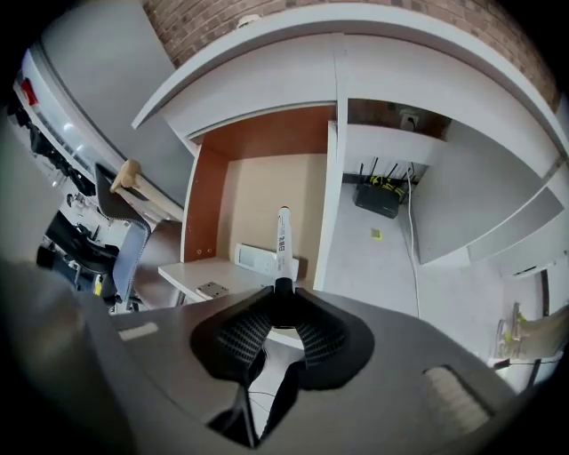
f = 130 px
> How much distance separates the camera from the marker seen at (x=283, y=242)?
137 millimeters
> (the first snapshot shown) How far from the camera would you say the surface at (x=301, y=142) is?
234 millimeters
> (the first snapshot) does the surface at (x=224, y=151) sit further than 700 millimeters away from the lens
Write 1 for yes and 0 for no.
0
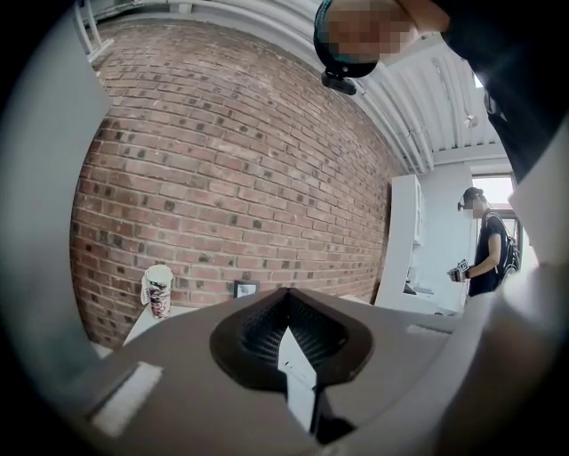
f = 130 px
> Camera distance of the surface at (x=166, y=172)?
380 millimeters
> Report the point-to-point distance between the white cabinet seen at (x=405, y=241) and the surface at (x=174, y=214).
1606 millimeters
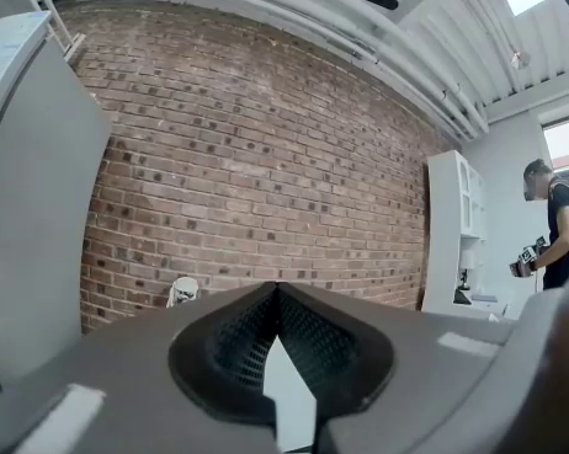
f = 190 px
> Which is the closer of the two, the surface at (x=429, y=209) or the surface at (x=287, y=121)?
the surface at (x=287, y=121)
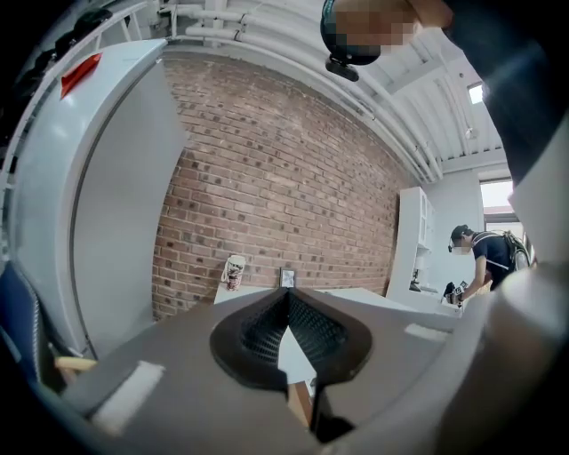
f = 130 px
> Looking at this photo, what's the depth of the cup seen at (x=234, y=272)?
615 millimeters
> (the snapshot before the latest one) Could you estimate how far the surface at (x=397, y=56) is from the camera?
885 millimeters
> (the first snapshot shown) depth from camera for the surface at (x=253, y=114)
168 millimeters
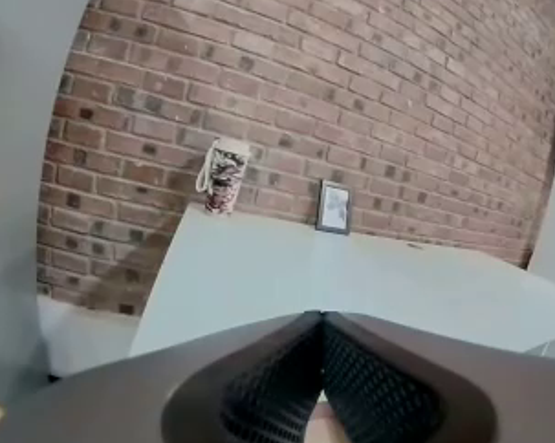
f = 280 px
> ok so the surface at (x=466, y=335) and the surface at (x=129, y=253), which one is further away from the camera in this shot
the surface at (x=129, y=253)
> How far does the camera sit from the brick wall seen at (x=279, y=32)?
640 millimeters
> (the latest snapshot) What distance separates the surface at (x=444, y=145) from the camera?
868 millimeters
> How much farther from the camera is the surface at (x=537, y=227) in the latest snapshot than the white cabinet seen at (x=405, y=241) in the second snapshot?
211 millimeters
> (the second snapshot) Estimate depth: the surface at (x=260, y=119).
537 millimeters
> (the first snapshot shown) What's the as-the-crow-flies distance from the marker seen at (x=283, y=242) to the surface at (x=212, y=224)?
255 millimeters
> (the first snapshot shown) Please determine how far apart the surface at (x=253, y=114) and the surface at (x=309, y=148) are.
127 millimeters
